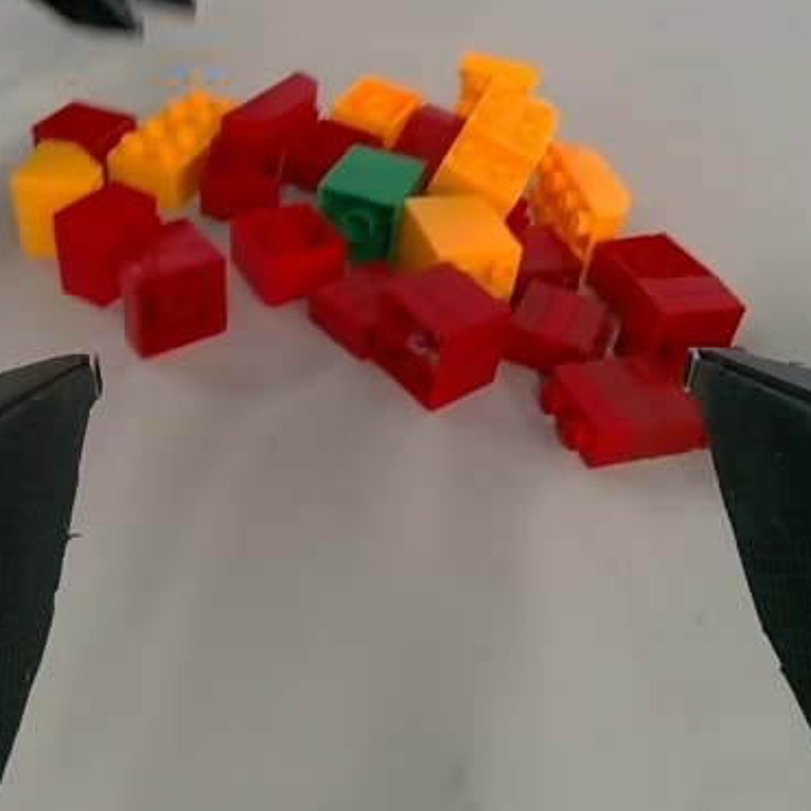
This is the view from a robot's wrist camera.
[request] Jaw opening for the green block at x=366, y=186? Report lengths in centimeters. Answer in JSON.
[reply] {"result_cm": 2.9}
